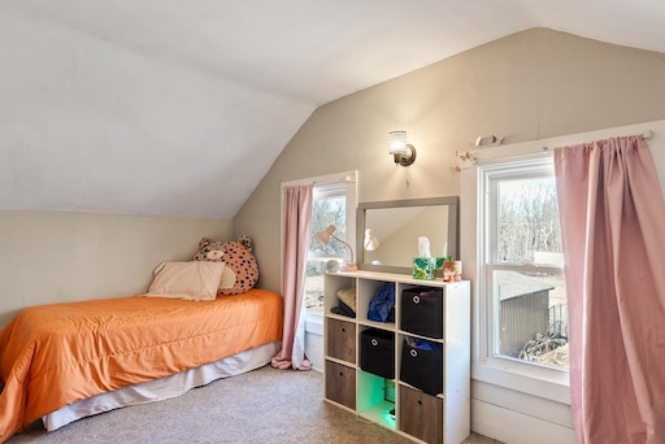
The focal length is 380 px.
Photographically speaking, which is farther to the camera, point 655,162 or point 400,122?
point 400,122

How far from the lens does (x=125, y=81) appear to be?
95.7 inches

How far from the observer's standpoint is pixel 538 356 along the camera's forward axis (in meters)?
2.28

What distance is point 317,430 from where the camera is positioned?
234cm

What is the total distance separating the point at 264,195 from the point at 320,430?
7.78 feet

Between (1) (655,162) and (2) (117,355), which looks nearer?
(1) (655,162)

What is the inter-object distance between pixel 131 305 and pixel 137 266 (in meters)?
0.66

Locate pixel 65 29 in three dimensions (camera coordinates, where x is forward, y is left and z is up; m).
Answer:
(2.01, 1.46, 1.05)

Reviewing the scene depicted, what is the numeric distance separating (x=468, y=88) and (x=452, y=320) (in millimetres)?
1450

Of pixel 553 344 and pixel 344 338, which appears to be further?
pixel 344 338

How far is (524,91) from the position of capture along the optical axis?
7.62ft

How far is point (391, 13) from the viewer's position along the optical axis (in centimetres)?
204

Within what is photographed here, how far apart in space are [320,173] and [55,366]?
2403 millimetres

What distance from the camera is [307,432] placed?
2298mm

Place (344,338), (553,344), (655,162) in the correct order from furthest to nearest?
(344,338) > (553,344) > (655,162)

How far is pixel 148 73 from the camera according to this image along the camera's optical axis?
246 centimetres

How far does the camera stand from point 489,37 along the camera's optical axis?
2390 mm

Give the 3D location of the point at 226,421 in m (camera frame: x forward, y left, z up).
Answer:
(2.39, 0.70, -1.32)

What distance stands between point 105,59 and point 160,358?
204cm

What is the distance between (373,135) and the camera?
3.05 m

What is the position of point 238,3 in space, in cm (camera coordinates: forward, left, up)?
(187, 46, 106)

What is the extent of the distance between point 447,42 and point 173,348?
109 inches

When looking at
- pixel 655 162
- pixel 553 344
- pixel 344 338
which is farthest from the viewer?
pixel 344 338
